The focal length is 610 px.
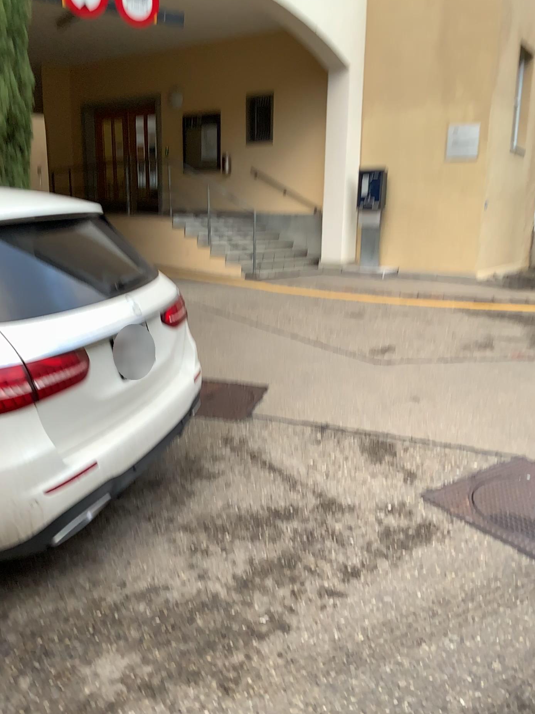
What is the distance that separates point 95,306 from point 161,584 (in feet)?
3.51

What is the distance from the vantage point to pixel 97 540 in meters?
2.58

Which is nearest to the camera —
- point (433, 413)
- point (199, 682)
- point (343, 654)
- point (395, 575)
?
point (199, 682)

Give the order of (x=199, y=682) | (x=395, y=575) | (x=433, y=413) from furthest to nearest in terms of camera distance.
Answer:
(x=433, y=413) → (x=395, y=575) → (x=199, y=682)

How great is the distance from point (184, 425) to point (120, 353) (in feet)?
4.00

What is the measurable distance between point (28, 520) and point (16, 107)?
131 inches

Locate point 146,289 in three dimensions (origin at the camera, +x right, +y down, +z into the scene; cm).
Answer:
(-51, -29, 261)

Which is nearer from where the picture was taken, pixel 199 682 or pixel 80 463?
pixel 199 682

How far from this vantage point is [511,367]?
4761mm

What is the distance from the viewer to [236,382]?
443 centimetres

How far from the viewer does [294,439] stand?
11.8ft

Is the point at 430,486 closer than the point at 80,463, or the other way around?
the point at 80,463

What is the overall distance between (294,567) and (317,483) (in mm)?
716

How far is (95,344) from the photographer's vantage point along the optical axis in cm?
225

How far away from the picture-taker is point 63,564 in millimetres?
2400

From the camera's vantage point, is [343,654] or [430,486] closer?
[343,654]

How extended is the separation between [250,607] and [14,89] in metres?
3.72

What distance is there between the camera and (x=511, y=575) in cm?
239

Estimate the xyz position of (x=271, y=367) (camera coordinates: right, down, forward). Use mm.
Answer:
(28, 80, 4673)

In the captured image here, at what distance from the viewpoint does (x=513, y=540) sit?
2.61m

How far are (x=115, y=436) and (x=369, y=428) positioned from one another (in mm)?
1926

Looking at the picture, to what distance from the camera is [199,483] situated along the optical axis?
10.1 feet

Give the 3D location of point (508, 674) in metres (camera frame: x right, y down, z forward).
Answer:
(0.74, 0.98, 1.91)
